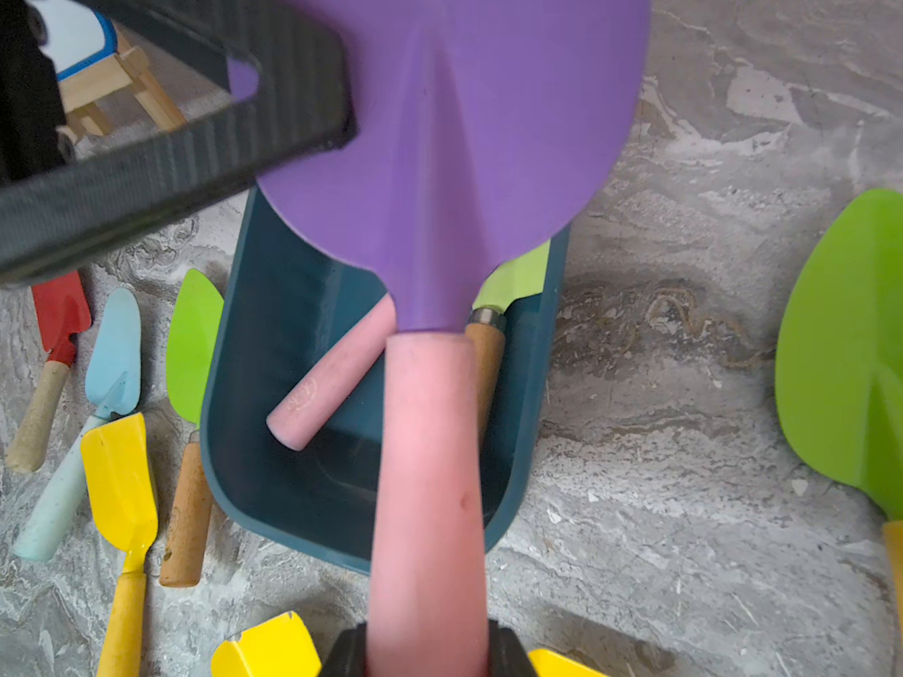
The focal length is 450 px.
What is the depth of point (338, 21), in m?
0.083
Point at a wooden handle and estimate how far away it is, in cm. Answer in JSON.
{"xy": [25, 454], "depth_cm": 33.7}
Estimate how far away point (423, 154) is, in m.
0.087
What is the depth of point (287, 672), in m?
0.243
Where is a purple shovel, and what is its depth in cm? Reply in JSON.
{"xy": [493, 83], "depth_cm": 8.5}
